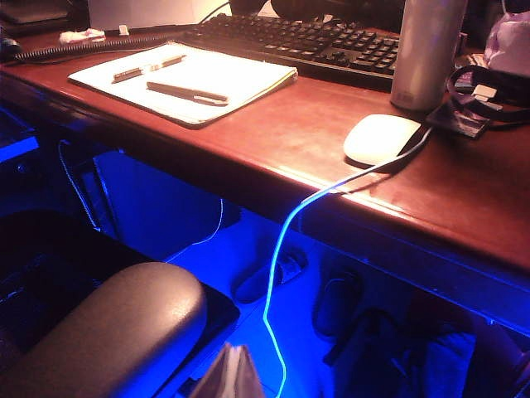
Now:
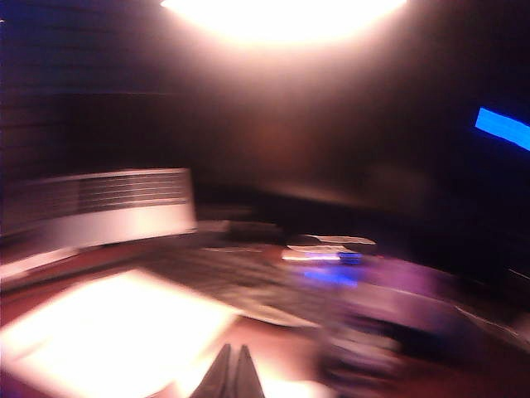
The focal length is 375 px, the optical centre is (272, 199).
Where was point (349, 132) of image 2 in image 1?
out of view
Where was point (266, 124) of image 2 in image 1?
out of view
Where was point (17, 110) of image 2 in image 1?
out of view
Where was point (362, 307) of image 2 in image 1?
[500, 64]
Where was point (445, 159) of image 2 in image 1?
out of view
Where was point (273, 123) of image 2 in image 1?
out of view
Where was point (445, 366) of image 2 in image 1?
out of view
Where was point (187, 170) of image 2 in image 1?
out of view
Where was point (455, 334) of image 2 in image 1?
out of view
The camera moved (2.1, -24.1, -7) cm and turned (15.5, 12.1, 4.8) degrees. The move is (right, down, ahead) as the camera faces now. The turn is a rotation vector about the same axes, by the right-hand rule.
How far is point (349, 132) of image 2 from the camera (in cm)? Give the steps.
Same point in image 1: out of view, so can't triangulate
Depth: about 81.1 cm
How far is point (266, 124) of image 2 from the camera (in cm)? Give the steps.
Same point in image 1: out of view, so can't triangulate
Depth: about 85.2 cm
